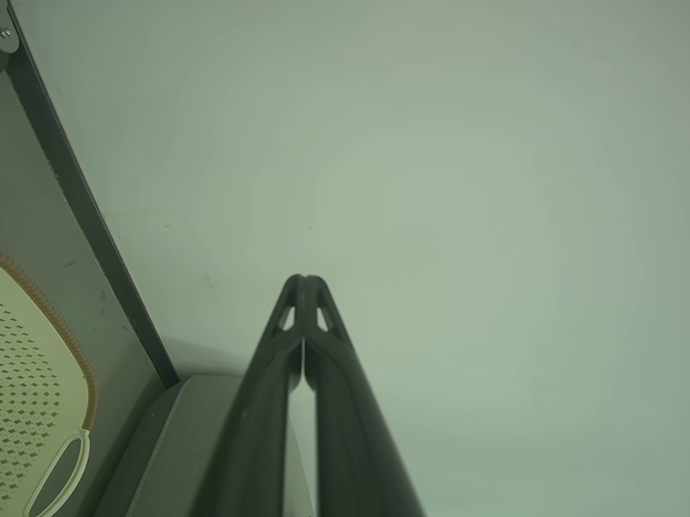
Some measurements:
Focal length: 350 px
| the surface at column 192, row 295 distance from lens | 69.3 centimeters. |
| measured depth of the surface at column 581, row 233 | 61.8 centimeters. |
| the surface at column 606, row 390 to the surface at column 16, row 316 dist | 109.9 centimeters. |
